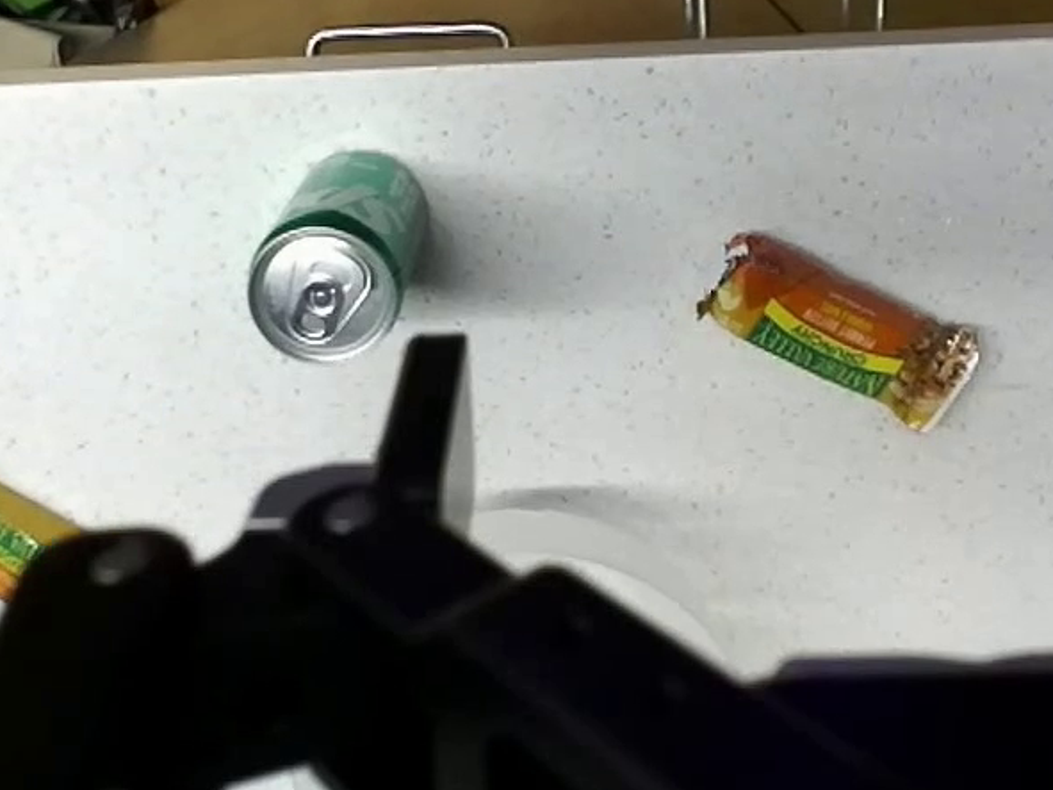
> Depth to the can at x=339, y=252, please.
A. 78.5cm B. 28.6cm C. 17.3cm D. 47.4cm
D. 47.4cm
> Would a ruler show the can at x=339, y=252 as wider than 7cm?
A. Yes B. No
B. No
